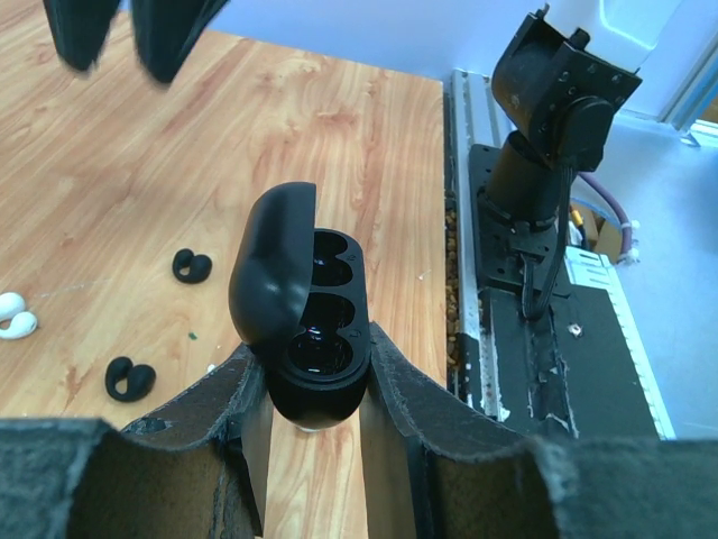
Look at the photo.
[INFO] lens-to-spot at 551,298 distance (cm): 36
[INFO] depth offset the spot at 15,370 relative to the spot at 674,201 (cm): -27
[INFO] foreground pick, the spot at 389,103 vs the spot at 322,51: spot at 389,103
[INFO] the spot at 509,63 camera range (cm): 36
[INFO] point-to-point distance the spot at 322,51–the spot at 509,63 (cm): 36
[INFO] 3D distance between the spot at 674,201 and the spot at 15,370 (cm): 58
